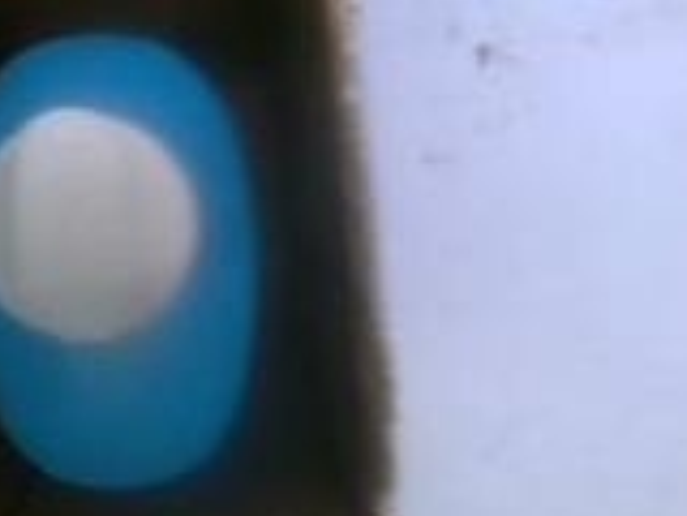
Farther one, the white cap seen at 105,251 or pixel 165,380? pixel 165,380
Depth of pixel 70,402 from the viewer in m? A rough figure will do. 0.15
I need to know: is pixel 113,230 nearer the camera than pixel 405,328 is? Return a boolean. True
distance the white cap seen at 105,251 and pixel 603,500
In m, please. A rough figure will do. 0.28
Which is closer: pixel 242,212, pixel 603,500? pixel 242,212
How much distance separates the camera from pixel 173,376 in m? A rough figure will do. 0.15
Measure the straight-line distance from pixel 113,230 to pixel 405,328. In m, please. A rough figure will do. 0.22
